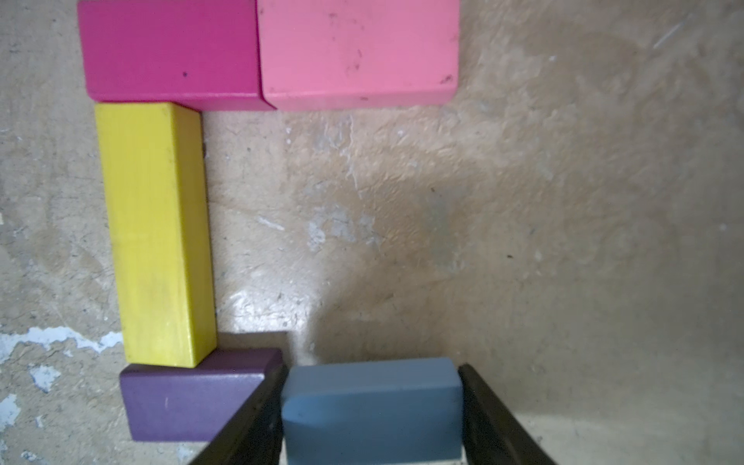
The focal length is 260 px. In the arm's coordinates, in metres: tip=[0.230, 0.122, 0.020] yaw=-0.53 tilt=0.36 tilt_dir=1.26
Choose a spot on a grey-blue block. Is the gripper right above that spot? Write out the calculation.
Grey-blue block: pixel (370, 406)
Going straight down, the gripper lands at: (371, 380)
Offset right in the image ≈ 0.001 m
Offset up in the image ≈ 0.003 m
Image right, in the arm's axes = (cos(yaw), sin(yaw)) = (cos(-0.53), sin(-0.53)) = (0.863, -0.506)
Image up, in the arm's axes = (-sin(yaw), cos(yaw)) = (0.506, 0.863)
Move = offset right × image right + offset up × image up = 0.001 × (0.863, -0.506) + 0.003 × (0.506, 0.863) = (0.002, 0.002) m
Goal = tip + move = (0.230, 0.122) + (0.002, 0.002) = (0.232, 0.124) m
Distance to move = √(0.002² + 0.002²) = 0.003 m
Lined up (within 0.02 m)? 0.003 < 0.02, so yes
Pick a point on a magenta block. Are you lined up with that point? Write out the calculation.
Magenta block: pixel (169, 52)
Going straight down, the gripper lands at: (371, 380)
Offset right in the image ≈ -0.065 m
Offset up in the image ≈ 0.103 m
Image right, in the arm's axes = (cos(yaw), sin(yaw)) = (cos(-0.53), sin(-0.53)) = (0.863, -0.506)
Image up, in the arm's axes = (-sin(yaw), cos(yaw)) = (0.506, 0.863)
Move = offset right × image right + offset up × image up = -0.065 × (0.863, -0.506) + 0.103 × (0.506, 0.863) = (-0.004, 0.122) m
Goal = tip + move = (0.230, 0.122) + (-0.004, 0.122) = (0.226, 0.244) m
Distance to move = √((-0.004)² + 0.122²) = 0.122 m
Lined up (within 0.02 m)? 0.122 ≥ 0.02, so no
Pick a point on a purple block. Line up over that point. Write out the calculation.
Purple block: pixel (189, 398)
Going straight down, the gripper lands at: (371, 380)
Offset right in the image ≈ -0.070 m
Offset up in the image ≈ -0.011 m
Image right, in the arm's axes = (cos(yaw), sin(yaw)) = (cos(-0.53), sin(-0.53)) = (0.863, -0.506)
Image up, in the arm's axes = (-sin(yaw), cos(yaw)) = (0.506, 0.863)
Move = offset right × image right + offset up × image up = -0.070 × (0.863, -0.506) + (-0.011) × (0.506, 0.863) = (-0.066, 0.026) m
Goal = tip + move = (0.230, 0.122) + (-0.066, 0.026) = (0.164, 0.148) m
Distance to move = √((-0.066)² + 0.026²) = 0.071 m
Lined up to begin with (within 0.02 m)? 0.071 ≥ 0.02, so no
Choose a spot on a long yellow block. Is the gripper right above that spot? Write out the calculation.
Long yellow block: pixel (157, 233)
Going straight down, the gripper lands at: (371, 380)
Offset right in the image ≈ -0.076 m
Offset up in the image ≈ 0.049 m
Image right, in the arm's axes = (cos(yaw), sin(yaw)) = (cos(-0.53), sin(-0.53)) = (0.863, -0.506)
Image up, in the arm's axes = (-sin(yaw), cos(yaw)) = (0.506, 0.863)
Move = offset right × image right + offset up × image up = -0.076 × (0.863, -0.506) + 0.049 × (0.506, 0.863) = (-0.041, 0.081) m
Goal = tip + move = (0.230, 0.122) + (-0.041, 0.081) = (0.189, 0.203) m
Distance to move = √((-0.041)² + 0.081²) = 0.091 m
Lined up (within 0.02 m)? 0.091 ≥ 0.02, so no
